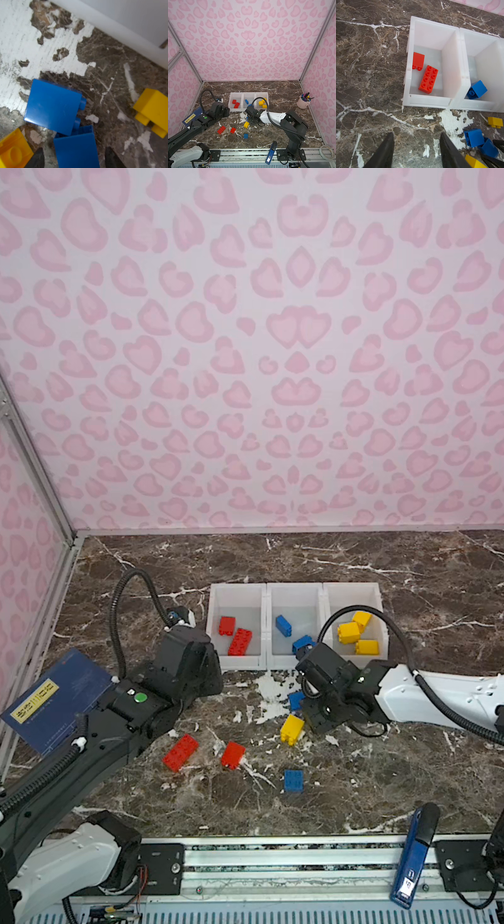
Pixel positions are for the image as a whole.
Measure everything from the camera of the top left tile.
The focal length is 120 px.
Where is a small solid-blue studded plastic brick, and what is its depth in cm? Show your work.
Pixel: (77, 161)
Opposite edges: (57, 161), (97, 154)
Size in the image = √((97 − 57)² + (161 − 154)²) = 41 px
Actual size ≈ 3.1 cm
Distance from the camera = focal length × actual size / size in the image = 120 × 3.1 / 41 = 9.1 cm
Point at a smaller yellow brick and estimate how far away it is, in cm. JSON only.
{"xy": [162, 112], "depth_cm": 8.5}
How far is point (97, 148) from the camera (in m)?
0.106
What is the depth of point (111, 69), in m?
0.100
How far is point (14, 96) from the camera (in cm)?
10.7
